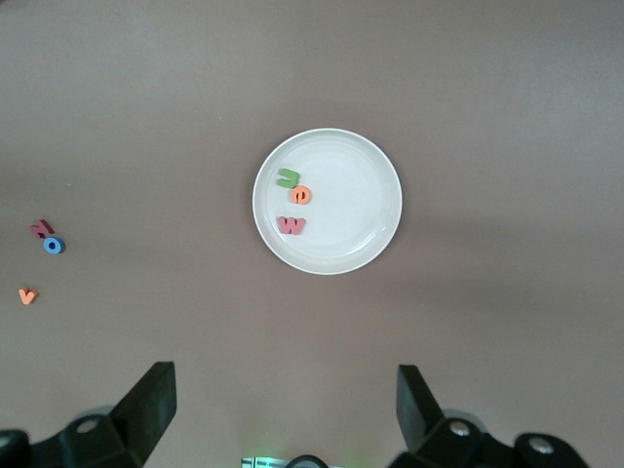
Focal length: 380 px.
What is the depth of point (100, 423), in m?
0.107
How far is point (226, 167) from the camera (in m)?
0.518
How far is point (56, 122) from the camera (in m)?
0.508
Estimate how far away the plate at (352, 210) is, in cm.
50.8
